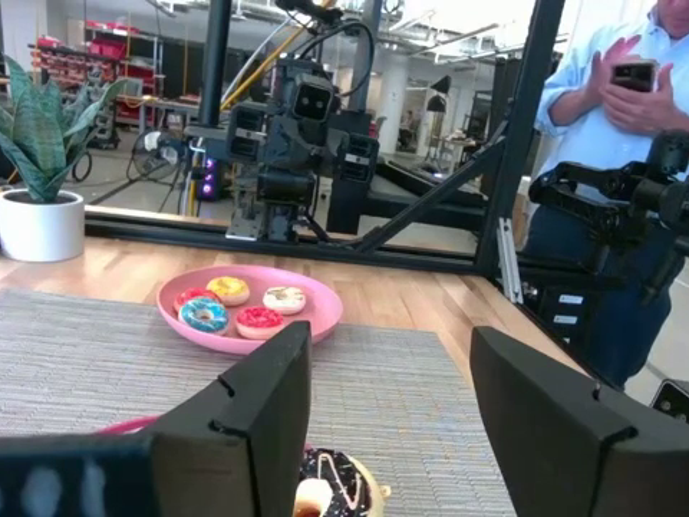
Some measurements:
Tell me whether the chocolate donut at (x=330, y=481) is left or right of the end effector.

left

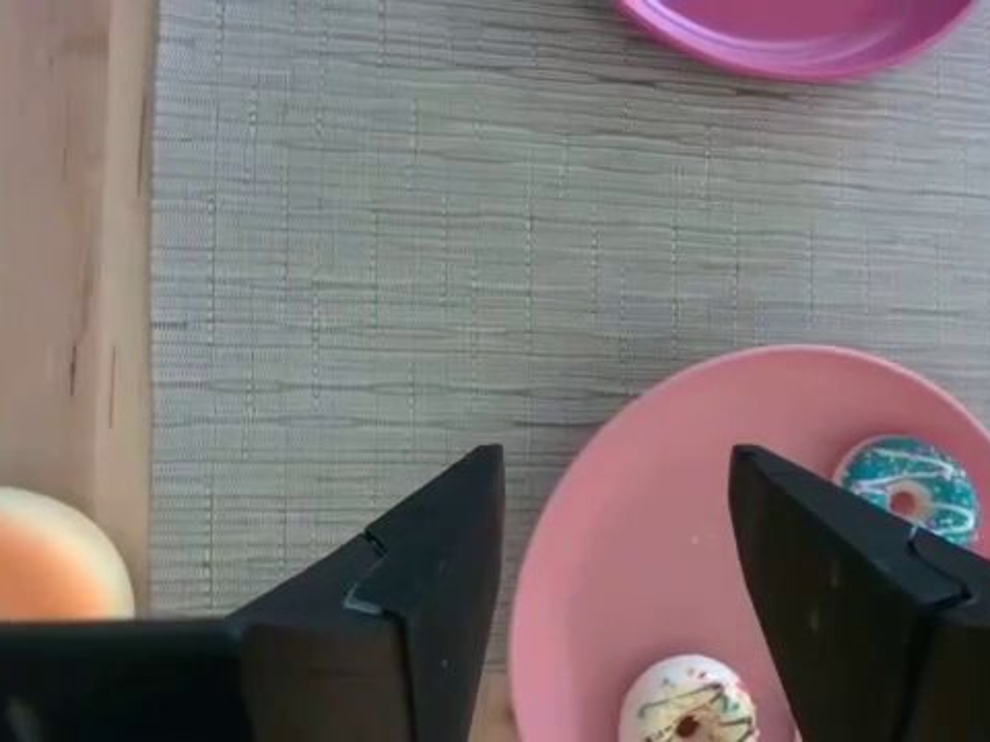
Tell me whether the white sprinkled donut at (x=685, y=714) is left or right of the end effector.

right

